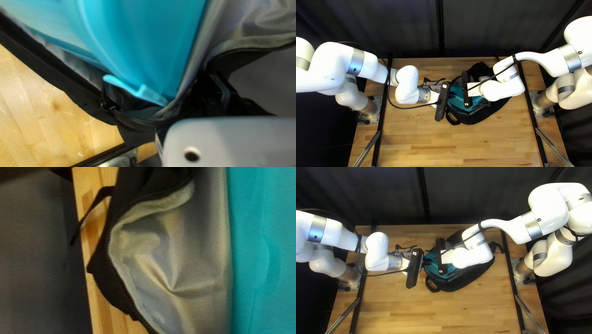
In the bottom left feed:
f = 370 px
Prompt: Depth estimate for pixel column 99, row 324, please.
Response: Roughly 55.0 cm.

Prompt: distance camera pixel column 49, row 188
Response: Roughly 77.8 cm.

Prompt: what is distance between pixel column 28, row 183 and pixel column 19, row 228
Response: Roughly 10.3 cm.

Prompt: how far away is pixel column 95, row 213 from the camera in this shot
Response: Roughly 59.2 cm.

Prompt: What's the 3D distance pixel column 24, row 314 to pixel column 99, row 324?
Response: Roughly 15.7 cm.

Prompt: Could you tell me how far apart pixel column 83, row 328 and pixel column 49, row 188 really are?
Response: Roughly 28.7 cm.

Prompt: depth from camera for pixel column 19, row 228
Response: Roughly 69.7 cm.

